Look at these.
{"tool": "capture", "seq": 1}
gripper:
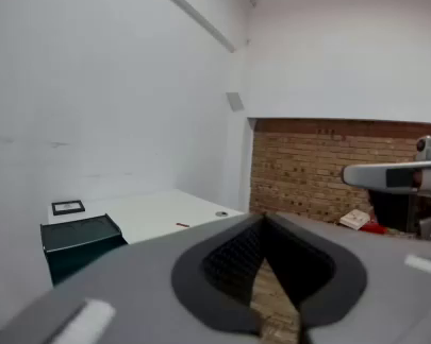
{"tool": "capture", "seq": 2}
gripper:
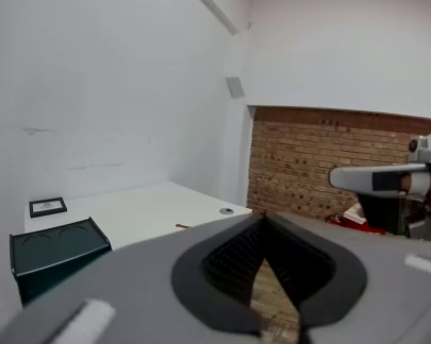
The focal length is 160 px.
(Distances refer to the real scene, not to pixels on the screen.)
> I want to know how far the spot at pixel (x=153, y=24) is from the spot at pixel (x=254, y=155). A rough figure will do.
I get 142 centimetres.
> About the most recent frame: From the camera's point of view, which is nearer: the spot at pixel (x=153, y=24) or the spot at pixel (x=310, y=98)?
The nearer one is the spot at pixel (x=153, y=24).
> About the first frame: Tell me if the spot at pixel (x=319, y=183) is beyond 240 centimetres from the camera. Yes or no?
no
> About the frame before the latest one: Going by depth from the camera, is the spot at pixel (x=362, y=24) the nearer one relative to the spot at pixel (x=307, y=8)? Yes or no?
yes
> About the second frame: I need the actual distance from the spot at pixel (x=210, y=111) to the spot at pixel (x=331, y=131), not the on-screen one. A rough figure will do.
Roughly 111 centimetres in a straight line.
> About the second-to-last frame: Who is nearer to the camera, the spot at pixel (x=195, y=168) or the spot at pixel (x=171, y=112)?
Pretty sure it's the spot at pixel (x=171, y=112).
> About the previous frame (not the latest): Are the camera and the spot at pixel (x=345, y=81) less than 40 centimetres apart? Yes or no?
no
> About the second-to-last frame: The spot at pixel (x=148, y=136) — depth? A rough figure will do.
99 centimetres, roughly.
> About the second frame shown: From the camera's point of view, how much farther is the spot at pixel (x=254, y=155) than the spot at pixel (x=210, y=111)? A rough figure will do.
Estimated 36 centimetres.
